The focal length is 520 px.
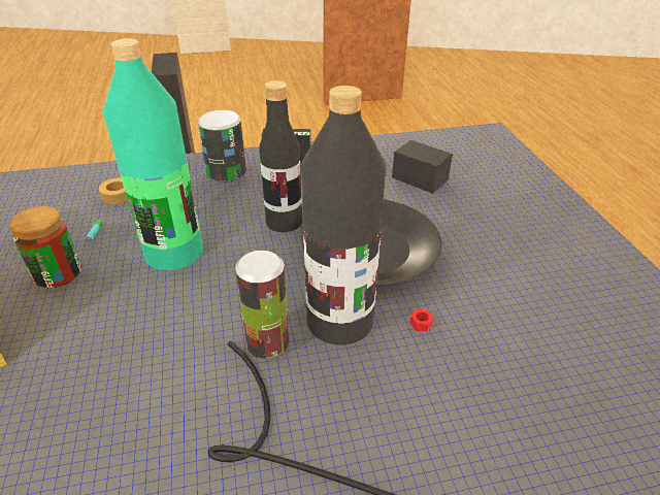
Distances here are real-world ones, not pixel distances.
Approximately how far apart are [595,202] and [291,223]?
200.0 centimetres

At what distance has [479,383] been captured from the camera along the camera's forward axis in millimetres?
609

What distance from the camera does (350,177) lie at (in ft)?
1.659

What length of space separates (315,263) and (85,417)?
30.4cm

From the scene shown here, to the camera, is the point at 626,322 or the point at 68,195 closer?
the point at 626,322

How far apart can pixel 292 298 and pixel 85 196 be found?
1.491 feet

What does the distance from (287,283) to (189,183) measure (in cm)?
19.4

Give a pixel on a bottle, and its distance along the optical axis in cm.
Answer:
(279, 163), 75.5 cm

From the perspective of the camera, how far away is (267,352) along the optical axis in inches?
24.49

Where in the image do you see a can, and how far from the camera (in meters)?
[263, 303], 0.571 meters

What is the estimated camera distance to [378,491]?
502 mm

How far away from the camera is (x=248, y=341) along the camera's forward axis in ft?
2.053

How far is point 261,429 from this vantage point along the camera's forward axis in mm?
561

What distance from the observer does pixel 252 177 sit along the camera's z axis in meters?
0.964

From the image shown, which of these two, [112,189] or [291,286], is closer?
[291,286]

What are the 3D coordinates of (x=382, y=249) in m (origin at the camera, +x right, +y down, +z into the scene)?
(0.080, 0.002, 0.796)

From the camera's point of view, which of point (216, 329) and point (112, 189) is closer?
point (216, 329)

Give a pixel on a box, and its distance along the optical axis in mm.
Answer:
(422,166), 909 mm

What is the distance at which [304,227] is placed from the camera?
1.891ft

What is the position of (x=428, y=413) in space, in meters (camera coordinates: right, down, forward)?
(0.109, 0.184, 0.578)
